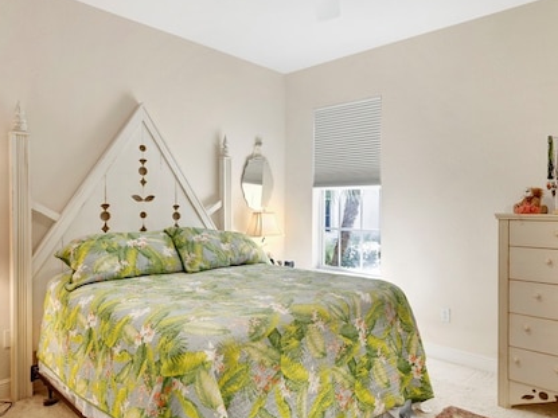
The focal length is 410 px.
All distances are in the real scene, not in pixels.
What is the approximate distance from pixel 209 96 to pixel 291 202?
1.36 m

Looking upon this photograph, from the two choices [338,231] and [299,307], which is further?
[338,231]

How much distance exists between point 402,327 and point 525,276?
82cm

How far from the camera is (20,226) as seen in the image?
285 cm

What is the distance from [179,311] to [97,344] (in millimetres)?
489

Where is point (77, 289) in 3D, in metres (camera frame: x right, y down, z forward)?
(-1.13, 0.46, 2.51)

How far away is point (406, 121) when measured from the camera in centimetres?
354

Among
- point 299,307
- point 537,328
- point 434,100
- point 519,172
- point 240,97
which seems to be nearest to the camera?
point 299,307

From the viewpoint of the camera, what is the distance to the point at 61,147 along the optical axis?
3165 mm

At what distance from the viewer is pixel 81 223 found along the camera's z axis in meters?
3.18

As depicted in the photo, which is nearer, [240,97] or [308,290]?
[308,290]

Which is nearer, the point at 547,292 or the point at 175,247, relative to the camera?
the point at 547,292

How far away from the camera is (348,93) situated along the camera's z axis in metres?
3.99

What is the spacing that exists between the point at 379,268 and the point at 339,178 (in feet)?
3.21

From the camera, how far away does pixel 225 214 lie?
12.9 feet

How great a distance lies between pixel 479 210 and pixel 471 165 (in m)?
0.36

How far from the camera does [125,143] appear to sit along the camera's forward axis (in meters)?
3.40

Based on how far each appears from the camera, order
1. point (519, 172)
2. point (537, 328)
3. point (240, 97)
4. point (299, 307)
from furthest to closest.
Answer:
1. point (240, 97)
2. point (519, 172)
3. point (537, 328)
4. point (299, 307)

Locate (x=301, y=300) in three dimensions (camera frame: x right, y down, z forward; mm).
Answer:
(118, 441, 1982)

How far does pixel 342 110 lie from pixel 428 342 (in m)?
2.31

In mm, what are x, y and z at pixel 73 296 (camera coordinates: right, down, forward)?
(-1115, 487, 2438)

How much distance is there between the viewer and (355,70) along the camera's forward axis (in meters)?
3.94

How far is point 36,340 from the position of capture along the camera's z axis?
2945mm
